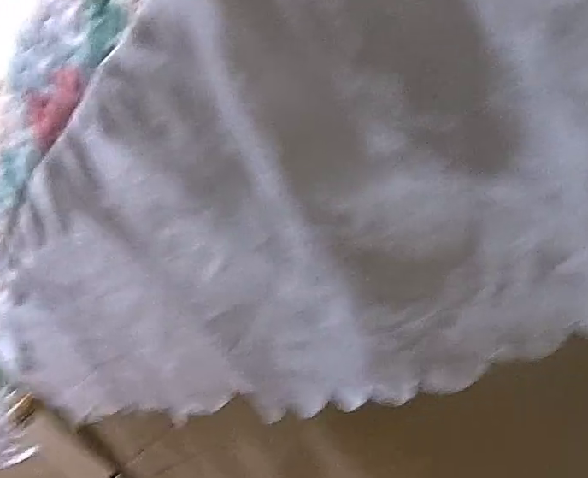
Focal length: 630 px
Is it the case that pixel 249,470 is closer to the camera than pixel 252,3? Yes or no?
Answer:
no
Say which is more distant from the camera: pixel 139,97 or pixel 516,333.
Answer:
pixel 139,97
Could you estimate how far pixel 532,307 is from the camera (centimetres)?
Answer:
22.0
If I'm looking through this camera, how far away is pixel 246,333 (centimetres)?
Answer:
34.2
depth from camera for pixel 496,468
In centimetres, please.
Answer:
29.8
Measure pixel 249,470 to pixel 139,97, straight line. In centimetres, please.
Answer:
34.8
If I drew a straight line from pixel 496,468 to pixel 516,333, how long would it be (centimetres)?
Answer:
11.0
